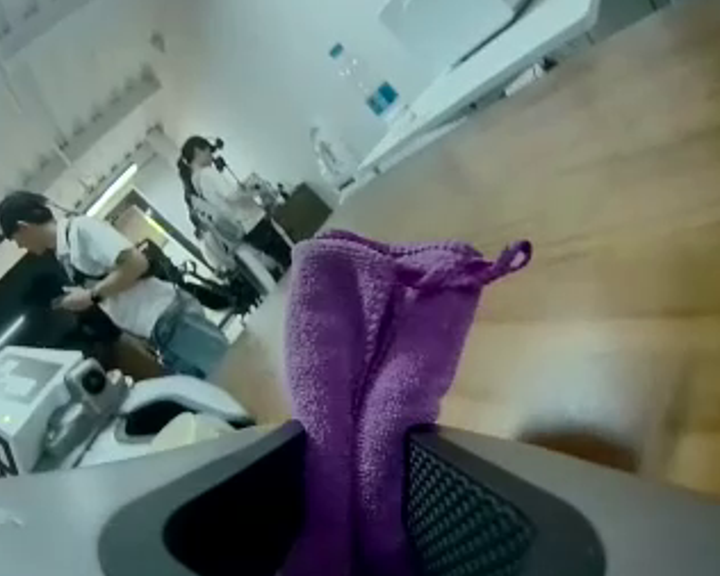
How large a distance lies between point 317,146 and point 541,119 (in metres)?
2.643

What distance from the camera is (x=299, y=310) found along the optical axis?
10.2 cm

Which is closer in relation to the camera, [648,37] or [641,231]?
[641,231]

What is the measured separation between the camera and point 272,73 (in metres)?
2.435

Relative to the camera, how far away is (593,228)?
0.546 ft

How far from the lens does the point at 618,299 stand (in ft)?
0.429

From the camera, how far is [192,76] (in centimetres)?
301.6

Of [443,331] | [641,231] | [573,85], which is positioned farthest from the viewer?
[573,85]

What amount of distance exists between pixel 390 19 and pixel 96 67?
10.911 ft

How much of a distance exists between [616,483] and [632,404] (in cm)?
5.6

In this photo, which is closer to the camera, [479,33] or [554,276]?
[554,276]

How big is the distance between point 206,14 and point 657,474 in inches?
133.49

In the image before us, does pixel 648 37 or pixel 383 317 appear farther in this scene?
pixel 648 37

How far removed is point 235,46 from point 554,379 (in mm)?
3201

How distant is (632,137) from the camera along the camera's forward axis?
0.581 ft

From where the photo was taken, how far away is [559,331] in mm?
147

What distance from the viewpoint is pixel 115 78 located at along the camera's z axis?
279.3cm

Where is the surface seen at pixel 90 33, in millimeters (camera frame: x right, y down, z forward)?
(-2268, -2071, 1965)

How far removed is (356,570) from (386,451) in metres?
0.045

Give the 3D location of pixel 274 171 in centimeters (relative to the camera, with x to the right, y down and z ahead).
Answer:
(-97.7, -131.4, 370.3)

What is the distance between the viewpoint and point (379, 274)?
10.2cm

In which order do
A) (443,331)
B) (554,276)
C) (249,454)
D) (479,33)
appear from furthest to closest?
(479,33) > (554,276) > (443,331) > (249,454)

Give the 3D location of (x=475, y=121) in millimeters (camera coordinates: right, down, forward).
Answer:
(173, -247, 463)
